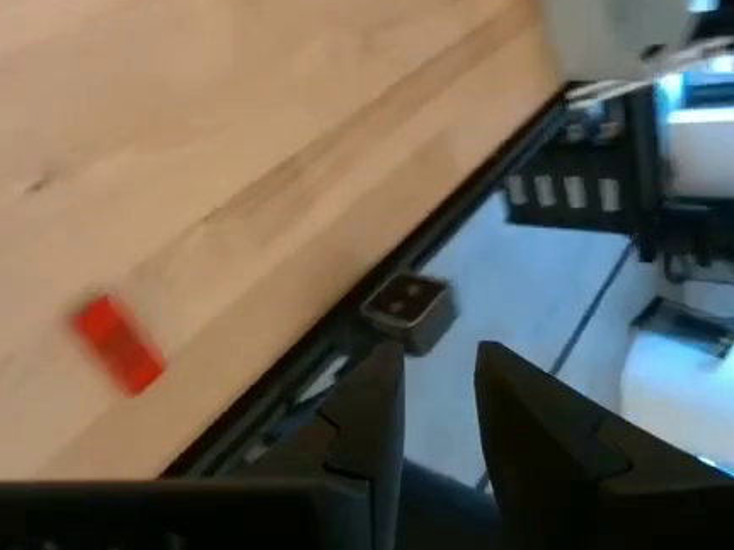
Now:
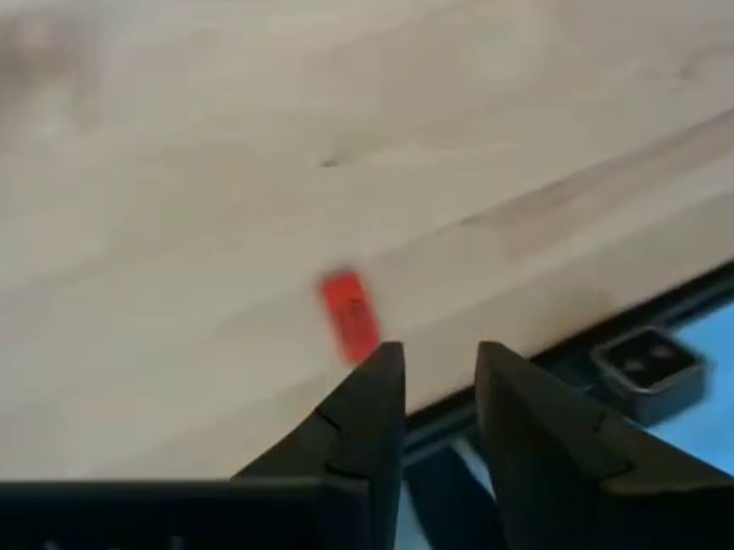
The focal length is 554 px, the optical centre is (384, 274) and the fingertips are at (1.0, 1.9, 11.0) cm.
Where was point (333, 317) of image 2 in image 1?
[97, 349]
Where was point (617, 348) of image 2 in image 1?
[378, 297]
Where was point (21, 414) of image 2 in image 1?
out of view
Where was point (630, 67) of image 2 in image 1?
[315, 49]
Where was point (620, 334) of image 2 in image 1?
[378, 285]
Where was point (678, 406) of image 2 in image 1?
[443, 327]
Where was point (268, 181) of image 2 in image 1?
out of view
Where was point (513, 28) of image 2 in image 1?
[200, 22]
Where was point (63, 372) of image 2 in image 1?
out of view
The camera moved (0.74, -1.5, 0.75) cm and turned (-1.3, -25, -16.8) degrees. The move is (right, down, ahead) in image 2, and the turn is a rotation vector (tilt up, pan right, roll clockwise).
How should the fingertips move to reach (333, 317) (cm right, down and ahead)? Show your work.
Match in image 1: (97, 349)
Lens distortion: small
With the camera's turn undone = (97, 349) rotated by (1.3, 25, 16.8) degrees = (352, 285)
Shift in y = 285 − 317 = -32 px
Pixels from centre = 285 − 274 = 11 px
Depth = (focal length × move down − pixels from centre × move ahead) ÷ shift = (554 × (-1.5) − 11 × 0.75) ÷ (-32) = (-831 − 8.25) ÷ (-32) = -839.25 ÷ (-32) = 26.2 cm
Right of the camera = (x − centre x) × depth ÷ focal length = (333 − 384) × 26.2 ÷ 554 = -2.4 cm
Down from the camera = (y − centre y) × depth ÷ focal length = (317 − 274) × 26.2 ÷ 554 = 2.0 cm
Offset = (right, down, depth) − fingertips = (-2.4, 2.0, 26.2) − (1.0, 1.9, 11.0) = (-3.4, 0.1, 15.2) cm
Between the fingers? no
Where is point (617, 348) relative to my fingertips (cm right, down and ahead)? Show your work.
Match in image 1: (378, 297)
Lens distortion: small
With the camera's turn undone = (378, 297) rotated by (1.3, 25, 16.8) degrees = (626, 321)
Shift in y = 321 − 348 = -27 px
Pixels from centre = 321 − 274 = 47 px
Depth = (focal length × move down − pixels from centre × move ahead) ÷ shift = (554 × (-1.5) − 47 × 0.75) ÷ (-27) = (-831 − 35.25) ÷ (-27) = -866.25 ÷ (-27) = 32.1 cm
Right of the camera = (x − centre x) × depth ÷ focal length = (617 − 384) × 32.1 ÷ 554 = 13.5 cm
Down from the camera = (y − centre y) × depth ÷ focal length = (348 − 274) × 32.1 ÷ 554 = 4.3 cm
Offset = (right, down, depth) − fingertips = (13.5, 4.3, 32.1) − (1.0, 1.9, 11.0) = (12.5, 2.4, 21.1) cm
Between the fingers? no
